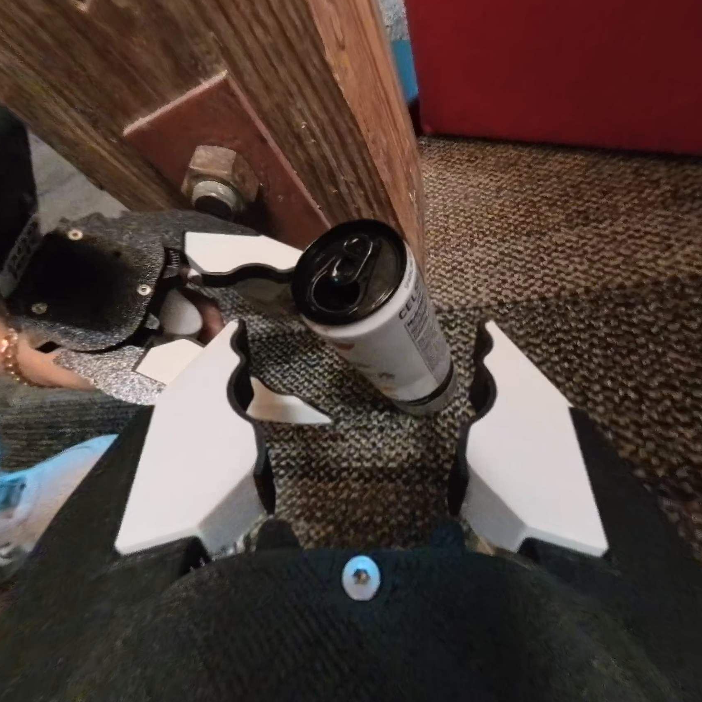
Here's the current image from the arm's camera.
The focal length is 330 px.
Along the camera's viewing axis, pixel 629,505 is 6.2 cm out.
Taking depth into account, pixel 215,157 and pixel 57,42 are 7.5 cm apart.
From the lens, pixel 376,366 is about 16.9 cm away.
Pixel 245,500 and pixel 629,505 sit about 7.6 cm from each other.
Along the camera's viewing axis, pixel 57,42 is 15.6 cm out.
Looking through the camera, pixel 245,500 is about 7.1 cm away.
